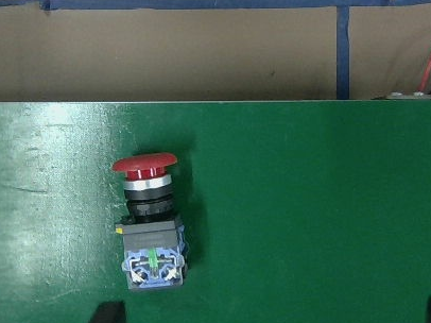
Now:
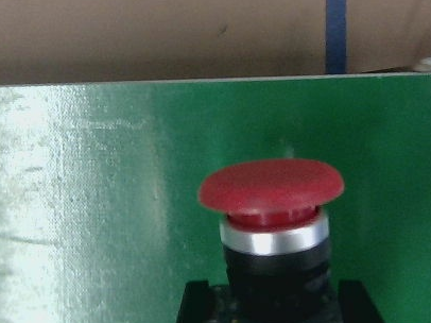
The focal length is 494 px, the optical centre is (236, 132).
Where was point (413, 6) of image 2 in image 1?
[391, 61]
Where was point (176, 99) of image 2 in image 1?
[254, 109]
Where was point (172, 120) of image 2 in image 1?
[252, 121]
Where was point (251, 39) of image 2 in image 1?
[289, 79]
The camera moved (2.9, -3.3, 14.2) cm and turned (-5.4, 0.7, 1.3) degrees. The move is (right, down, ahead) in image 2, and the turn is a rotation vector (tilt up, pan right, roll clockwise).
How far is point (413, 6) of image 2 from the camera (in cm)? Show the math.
Same point in image 1: (391, 61)
Lens distortion: small
Corrected for the turn = (391, 61) rotated by (5.4, -0.7, -1.3) degrees = (385, 10)
Parallax in x = 385 - 413 = -28 px
Pixels from centre = 385 - 236 = 149 px
Depth = (focal length · move right - pixels from centre · move ahead) / parallax = (494 · 2.9 - 149 · 14.2) / (-28) = (1432.6 - 2115.8) / (-28) = -683.2 / (-28) = 24.4 cm
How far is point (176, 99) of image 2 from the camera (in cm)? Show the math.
Same point in image 1: (254, 109)
Lens distortion: small
Corrected for the turn = (254, 109) rotated by (5.4, -0.7, -1.3) degrees = (247, 62)
Parallax in x = 247 - 176 = 71 px
Pixels from centre = 247 - 236 = 11 px
Depth = (focal length · move right - pixels from centre · move ahead) / parallax = (494 · 2.9 - 11 · 14.2) / 71 = (1432.6 - 156.2) / 71 = 1276.4 / 71 = 18.0 cm
